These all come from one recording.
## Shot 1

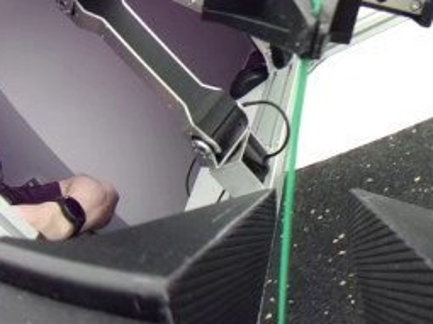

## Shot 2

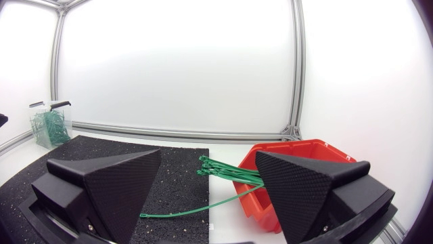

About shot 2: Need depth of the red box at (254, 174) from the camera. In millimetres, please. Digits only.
285
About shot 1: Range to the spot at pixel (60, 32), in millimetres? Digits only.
1528
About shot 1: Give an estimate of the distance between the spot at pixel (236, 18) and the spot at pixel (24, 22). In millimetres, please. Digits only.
1552
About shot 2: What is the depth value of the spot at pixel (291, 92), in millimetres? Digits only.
609
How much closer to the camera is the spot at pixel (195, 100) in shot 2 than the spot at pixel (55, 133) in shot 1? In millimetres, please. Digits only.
828
